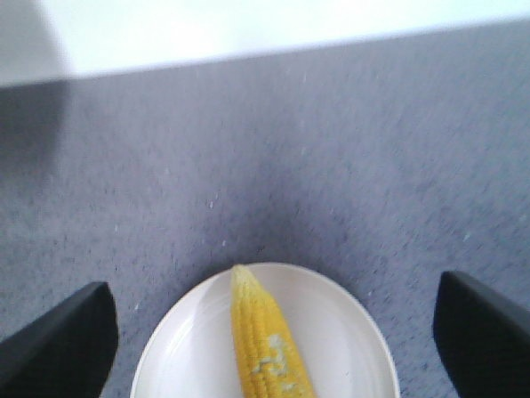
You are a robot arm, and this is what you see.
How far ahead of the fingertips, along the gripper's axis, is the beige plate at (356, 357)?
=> approx. 17.5 centimeters
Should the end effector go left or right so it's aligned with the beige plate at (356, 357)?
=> right
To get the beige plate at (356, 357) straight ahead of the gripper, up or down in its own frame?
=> down
